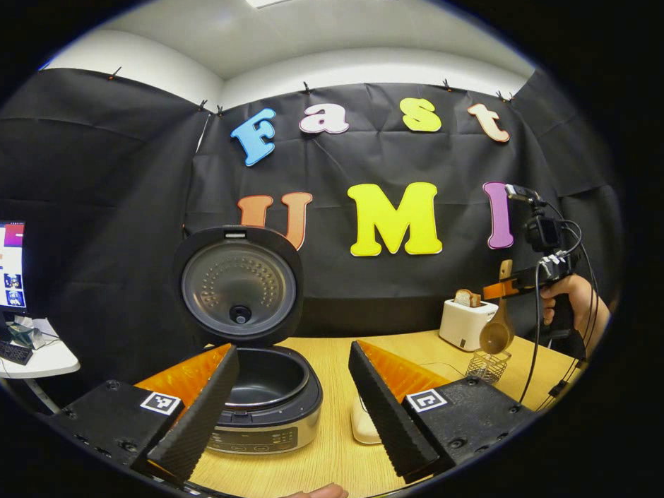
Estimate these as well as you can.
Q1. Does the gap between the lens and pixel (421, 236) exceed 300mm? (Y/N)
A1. Y

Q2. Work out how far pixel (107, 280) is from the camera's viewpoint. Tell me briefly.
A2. In this image, the depth of pixel (107, 280) is roughly 492mm.

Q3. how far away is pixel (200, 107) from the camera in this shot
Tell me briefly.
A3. The range from the camera to pixel (200, 107) is 867mm.

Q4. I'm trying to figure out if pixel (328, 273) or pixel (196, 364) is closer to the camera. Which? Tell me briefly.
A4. Looking at pixel (328, 273) and pixel (196, 364), what sits nearer the lens is pixel (196, 364).

